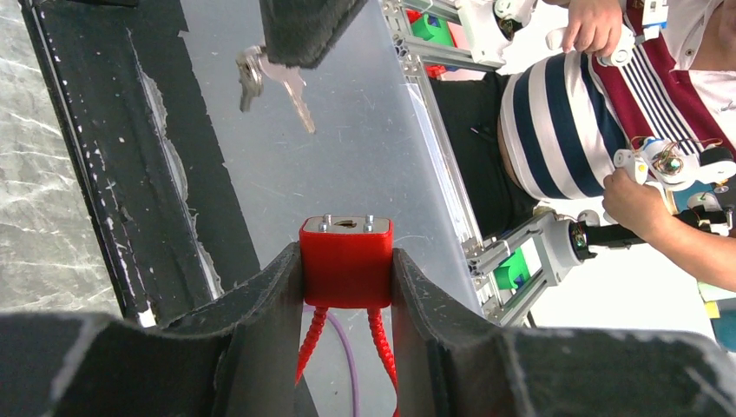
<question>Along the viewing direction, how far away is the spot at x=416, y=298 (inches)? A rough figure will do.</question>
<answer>4</answer>
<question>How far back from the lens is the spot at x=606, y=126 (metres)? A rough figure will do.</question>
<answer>0.81</answer>
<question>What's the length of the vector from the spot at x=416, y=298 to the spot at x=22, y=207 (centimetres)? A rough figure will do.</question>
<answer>32</answer>
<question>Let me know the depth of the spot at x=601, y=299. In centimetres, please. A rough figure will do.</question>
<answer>179</answer>
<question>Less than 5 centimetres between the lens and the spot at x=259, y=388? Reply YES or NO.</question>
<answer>NO</answer>
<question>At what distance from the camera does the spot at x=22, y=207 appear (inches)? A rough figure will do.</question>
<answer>11</answer>
